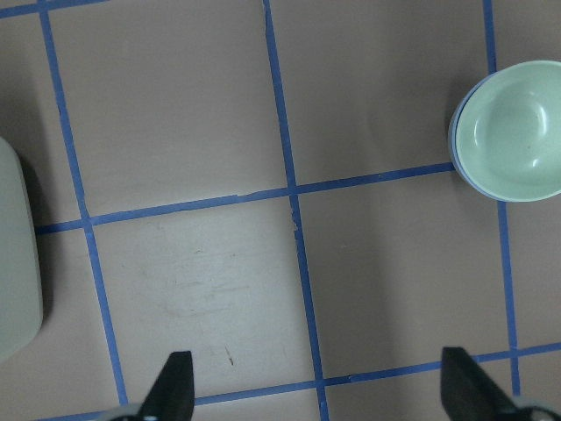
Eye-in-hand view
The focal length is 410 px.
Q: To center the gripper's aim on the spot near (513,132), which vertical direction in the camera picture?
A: Up
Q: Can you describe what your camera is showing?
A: I see a grey-beige surface with blue grid lines, a round pale bowl or cup at the right, part of a pale object at the left edge, and two dark gripper fingers at the bottom.
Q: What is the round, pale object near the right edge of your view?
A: A bowl or cup
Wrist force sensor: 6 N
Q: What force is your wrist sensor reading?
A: My wrist force sensor reads 6 N.
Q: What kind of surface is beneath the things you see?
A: It is a flat, grey-beige surface marked with a grid of blue lines.
